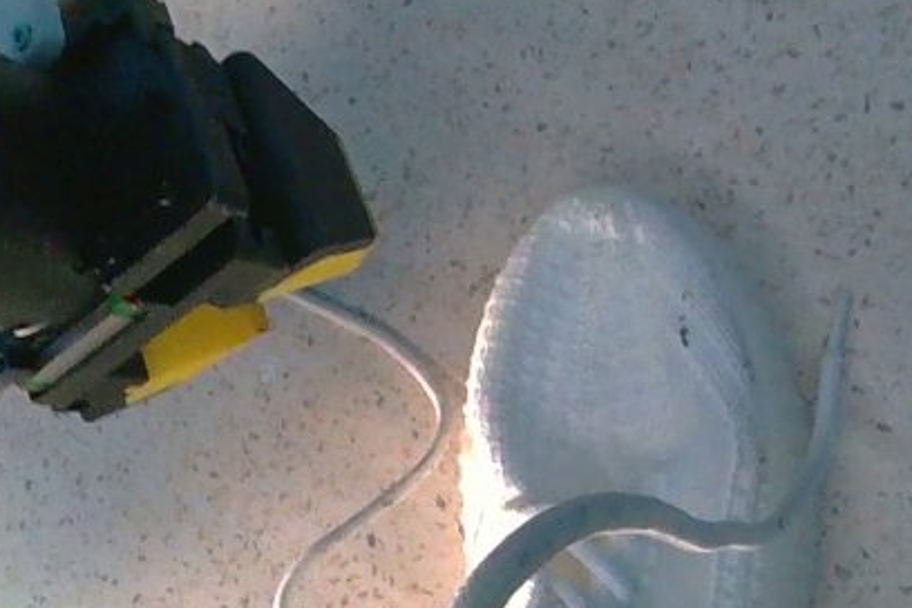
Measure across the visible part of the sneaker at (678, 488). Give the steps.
True size ≈ 9.2 cm
Edge pixels: (470, 434), (816, 524)
Size in the image = √((816 − 470)² + (524 − 434)²) = 358 px
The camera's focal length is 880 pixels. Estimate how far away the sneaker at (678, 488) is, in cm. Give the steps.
Depth = focal length × true size ÷ size in the image = 880 × 9.2 ÷ 358 = 22.6 cm
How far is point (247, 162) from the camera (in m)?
0.20
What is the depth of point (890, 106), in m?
0.24
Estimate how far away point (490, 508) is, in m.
0.22
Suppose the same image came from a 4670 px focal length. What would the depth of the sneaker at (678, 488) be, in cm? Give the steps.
Depth = focal length × true size ÷ size in the image = 4670 × 9.2 ÷ 358 = 120.0 cm
